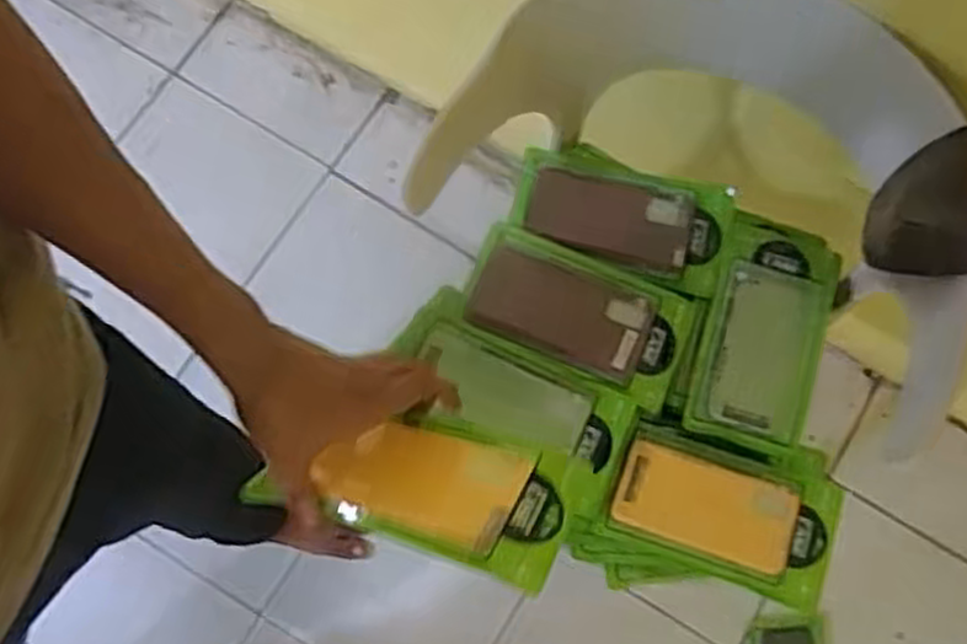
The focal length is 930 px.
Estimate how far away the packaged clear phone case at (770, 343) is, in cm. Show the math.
Edge pixels: (780, 225), (730, 439)
Actual size ~ 21.2 cm
Apparent size = sqrt((780 - 730)**2 + (439 - 225)**2) = 220 px
Distance from the camera = focal length * actual size / apparent size = 930 * 21.2 / 220 = 89.6 cm
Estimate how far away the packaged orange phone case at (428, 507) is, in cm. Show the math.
Edge pixels: (325, 459), (561, 544)
Actual size ~ 16.6 cm
Apparent size = sqrt((561 - 325)**2 + (544 - 459)**2) = 251 px
Distance from the camera = focal length * actual size / apparent size = 930 * 16.6 / 251 = 61.5 cm
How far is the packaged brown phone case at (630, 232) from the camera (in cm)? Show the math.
Edge pixels: (521, 179), (719, 253)
Actual size ~ 20.5 cm
Apparent size = sqrt((719 - 521)**2 + (253 - 179)**2) = 211 px
Distance from the camera = focal length * actual size / apparent size = 930 * 20.5 / 211 = 90.4 cm
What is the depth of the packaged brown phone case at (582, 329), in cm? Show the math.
Edge pixels: (473, 269), (671, 361)
Actual size ~ 20.2 cm
Apparent size = sqrt((671 - 473)**2 + (361 - 269)**2) = 218 px
Distance from the camera = focal length * actual size / apparent size = 930 * 20.2 / 218 = 86.2 cm
